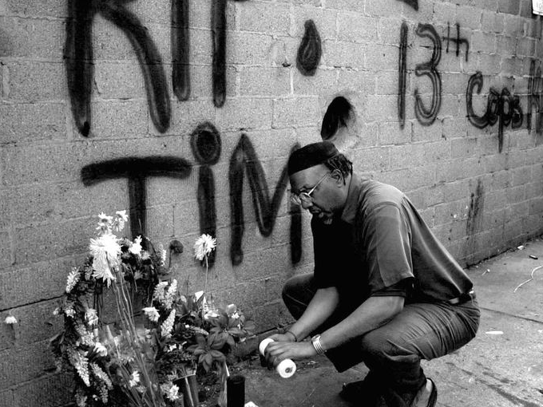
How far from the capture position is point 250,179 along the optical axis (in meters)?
3.78

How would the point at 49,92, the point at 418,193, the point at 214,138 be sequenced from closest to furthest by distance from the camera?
the point at 49,92, the point at 214,138, the point at 418,193

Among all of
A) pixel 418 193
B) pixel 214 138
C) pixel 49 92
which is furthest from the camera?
pixel 418 193

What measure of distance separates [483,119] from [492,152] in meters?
0.33

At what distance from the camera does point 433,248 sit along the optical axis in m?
2.96

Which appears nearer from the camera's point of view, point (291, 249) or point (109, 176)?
point (109, 176)

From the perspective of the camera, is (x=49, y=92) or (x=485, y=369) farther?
(x=485, y=369)

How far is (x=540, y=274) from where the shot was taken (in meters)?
5.36

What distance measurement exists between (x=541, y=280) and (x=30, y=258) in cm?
397

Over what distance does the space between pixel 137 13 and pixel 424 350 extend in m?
2.03

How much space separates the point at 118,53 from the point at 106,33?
0.10 m

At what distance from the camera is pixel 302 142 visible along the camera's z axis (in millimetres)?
4031

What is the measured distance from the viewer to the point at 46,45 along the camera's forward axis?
285 cm

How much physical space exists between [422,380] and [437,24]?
9.75ft

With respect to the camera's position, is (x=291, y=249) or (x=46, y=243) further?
(x=291, y=249)

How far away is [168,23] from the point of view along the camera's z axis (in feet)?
10.7

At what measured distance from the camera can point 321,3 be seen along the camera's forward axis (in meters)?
4.00

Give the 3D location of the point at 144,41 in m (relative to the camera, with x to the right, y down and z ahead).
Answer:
(-0.60, -0.77, 3.19)

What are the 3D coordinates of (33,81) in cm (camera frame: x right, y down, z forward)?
(-99, -51, 283)

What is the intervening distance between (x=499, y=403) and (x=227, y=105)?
2.09 metres

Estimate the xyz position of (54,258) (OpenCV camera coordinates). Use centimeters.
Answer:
(-95, 24, 299)

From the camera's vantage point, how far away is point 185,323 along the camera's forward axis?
3.00 m

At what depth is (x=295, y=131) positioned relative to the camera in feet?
13.1
